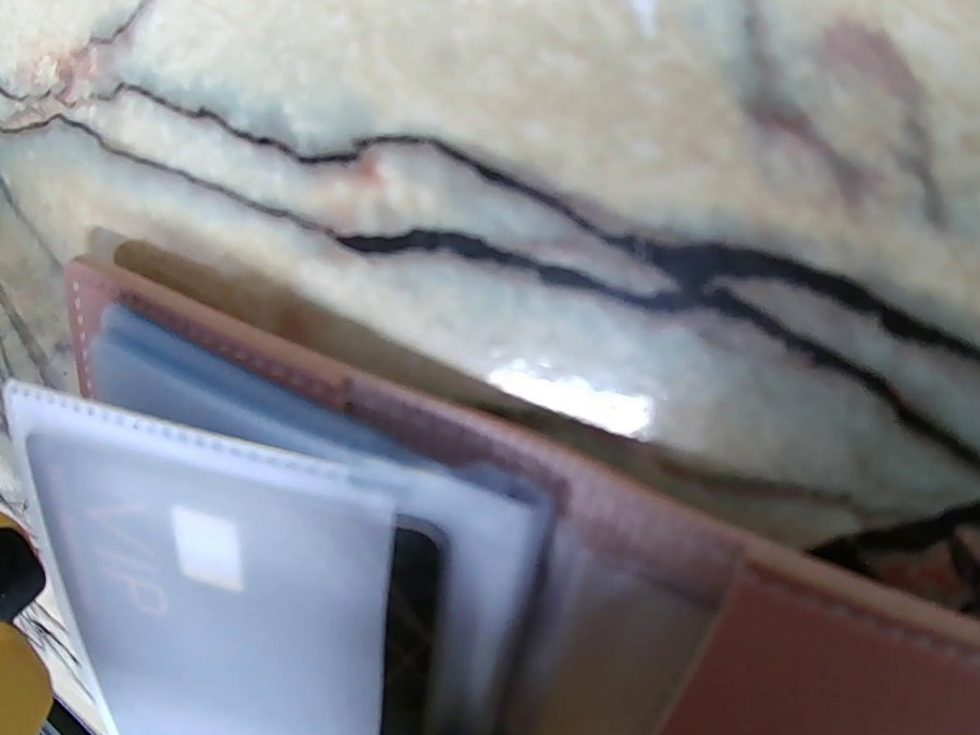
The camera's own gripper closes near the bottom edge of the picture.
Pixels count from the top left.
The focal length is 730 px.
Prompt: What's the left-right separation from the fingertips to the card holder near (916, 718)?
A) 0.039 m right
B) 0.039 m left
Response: A

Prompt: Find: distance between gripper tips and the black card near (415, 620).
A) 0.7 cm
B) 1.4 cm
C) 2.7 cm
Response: C

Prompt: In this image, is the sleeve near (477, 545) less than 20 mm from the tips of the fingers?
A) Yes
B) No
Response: B

